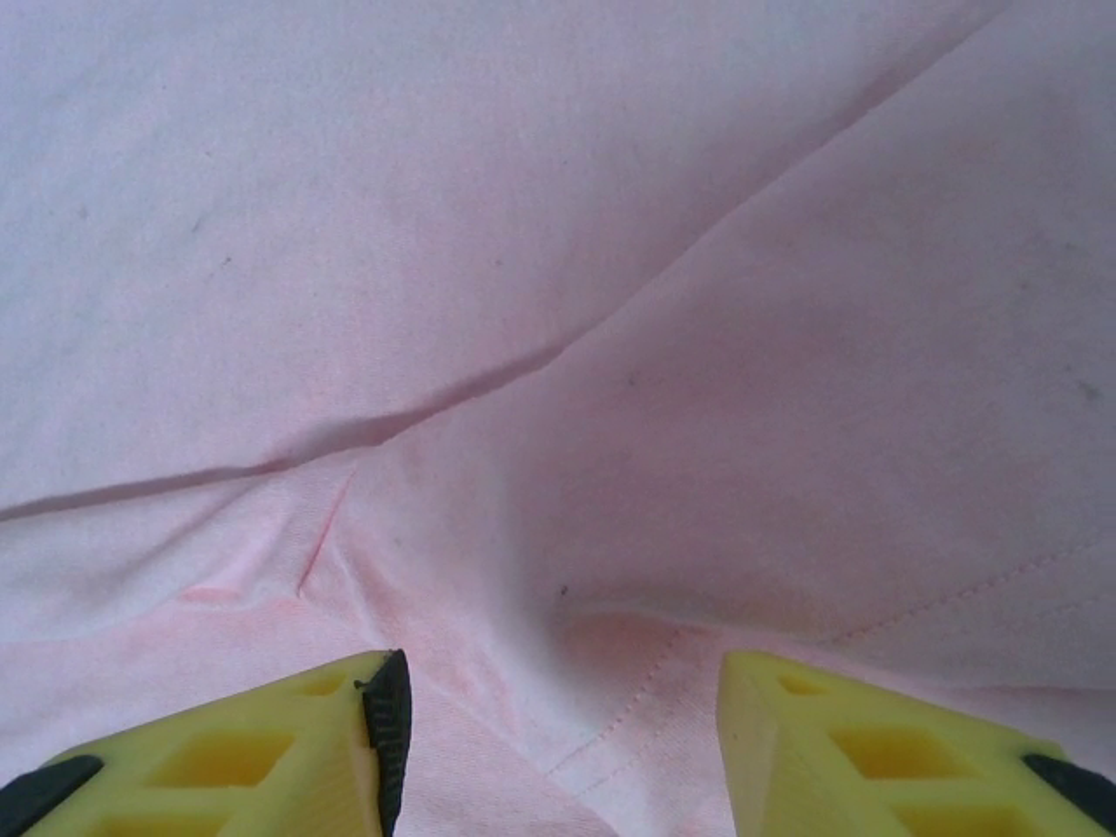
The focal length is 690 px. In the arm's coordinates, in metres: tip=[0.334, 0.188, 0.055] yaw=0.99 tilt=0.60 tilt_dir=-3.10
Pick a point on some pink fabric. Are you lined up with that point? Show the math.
Pink fabric: at (564, 349)
Where the gripper would land if lowered straight down: (636, 618)
Gap right in the image: about -0.017 m
Gap up in the image: about 0.052 m
Image right, in the arm's axes = (cos(yaw), sin(yaw)) = (cos(0.99), sin(0.99)) = (0.549, 0.836)
Image up, in the arm's axes = (-sin(yaw), cos(yaw)) = (-0.836, 0.549)
Move = gap right * image right + gap up * image up = -0.017 * (0.549, 0.836) + 0.052 * (-0.836, 0.549) = (-0.053, 0.014) m
New position = tip + move = (0.334, 0.188) + (-0.053, 0.014) = (0.281, 0.202) m
Length of the move = sqrt((-0.053)^2 + 0.014^2) = 0.055 m
Lined up (within 0.02 m)? 0.055 >= 0.02, so no
